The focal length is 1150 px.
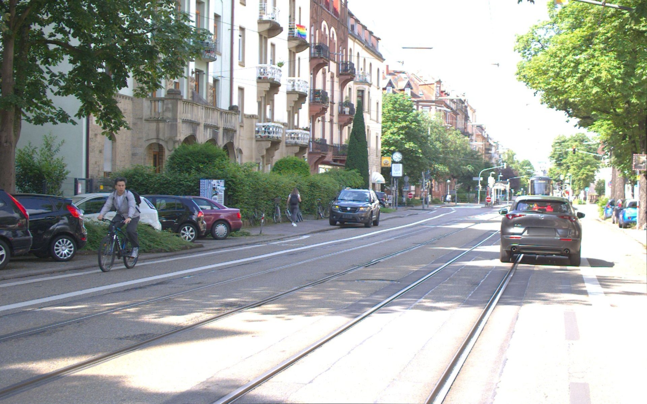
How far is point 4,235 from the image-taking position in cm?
2162

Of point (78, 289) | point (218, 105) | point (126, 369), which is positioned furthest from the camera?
point (218, 105)

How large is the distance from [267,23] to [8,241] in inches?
1928

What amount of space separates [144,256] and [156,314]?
9295 mm

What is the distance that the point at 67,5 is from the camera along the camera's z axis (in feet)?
92.4

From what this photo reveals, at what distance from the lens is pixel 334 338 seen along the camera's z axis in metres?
12.1

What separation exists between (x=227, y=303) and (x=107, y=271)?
7084 millimetres

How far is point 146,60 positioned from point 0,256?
31.2 ft

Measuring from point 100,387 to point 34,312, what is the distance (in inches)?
222

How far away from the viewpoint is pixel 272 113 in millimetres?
71288

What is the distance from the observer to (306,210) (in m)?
48.2

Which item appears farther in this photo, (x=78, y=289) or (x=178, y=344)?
(x=78, y=289)

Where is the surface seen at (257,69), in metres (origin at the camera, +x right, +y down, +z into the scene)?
(-3.79, -7.59, 68.41)

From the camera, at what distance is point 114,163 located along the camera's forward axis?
4748cm

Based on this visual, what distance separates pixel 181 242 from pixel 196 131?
21.9 meters

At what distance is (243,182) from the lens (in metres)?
43.9

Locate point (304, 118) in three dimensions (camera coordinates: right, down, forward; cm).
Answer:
(-116, -543, 7934)

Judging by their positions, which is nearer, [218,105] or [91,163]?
[91,163]

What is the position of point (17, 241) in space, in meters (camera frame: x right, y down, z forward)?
(-5.73, 0.81, 21.76)

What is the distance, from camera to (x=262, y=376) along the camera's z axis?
9.35 m

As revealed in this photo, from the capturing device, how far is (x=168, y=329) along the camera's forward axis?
12427 millimetres

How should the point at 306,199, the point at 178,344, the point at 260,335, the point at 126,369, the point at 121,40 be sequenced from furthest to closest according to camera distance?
the point at 306,199 → the point at 121,40 → the point at 260,335 → the point at 178,344 → the point at 126,369

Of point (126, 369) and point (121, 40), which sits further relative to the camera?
point (121, 40)
